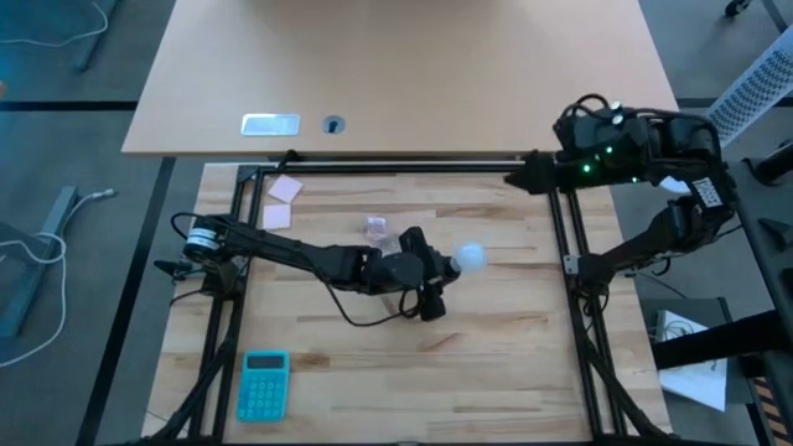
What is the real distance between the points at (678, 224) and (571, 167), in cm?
25.4
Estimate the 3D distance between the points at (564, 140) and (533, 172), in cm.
7.3
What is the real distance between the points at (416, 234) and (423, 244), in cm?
6.1
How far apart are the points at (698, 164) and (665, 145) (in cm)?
4.3
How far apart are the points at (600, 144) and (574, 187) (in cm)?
12.9
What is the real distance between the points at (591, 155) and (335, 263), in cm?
44.1
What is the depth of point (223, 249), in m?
0.66
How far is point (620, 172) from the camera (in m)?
0.55
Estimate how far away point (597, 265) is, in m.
0.88
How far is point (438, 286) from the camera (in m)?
0.78
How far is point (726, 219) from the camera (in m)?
0.61
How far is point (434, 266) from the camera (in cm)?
71.9
